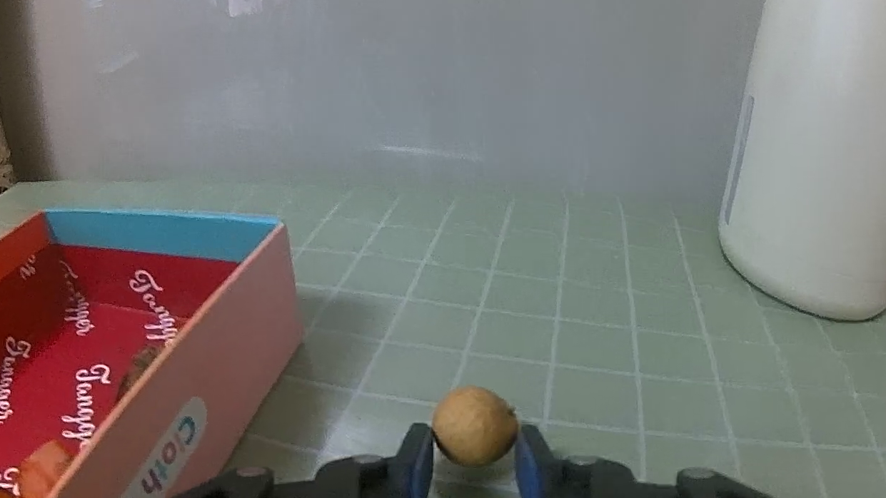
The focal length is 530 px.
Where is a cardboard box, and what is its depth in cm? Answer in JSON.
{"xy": [29, 339], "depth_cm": 21.6}
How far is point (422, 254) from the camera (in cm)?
30.5
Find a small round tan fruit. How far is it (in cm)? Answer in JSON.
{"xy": [473, 424], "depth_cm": 14.0}
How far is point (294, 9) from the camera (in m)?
0.355
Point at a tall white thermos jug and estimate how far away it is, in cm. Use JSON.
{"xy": [874, 18], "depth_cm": 17.1}
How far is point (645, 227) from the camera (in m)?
0.345
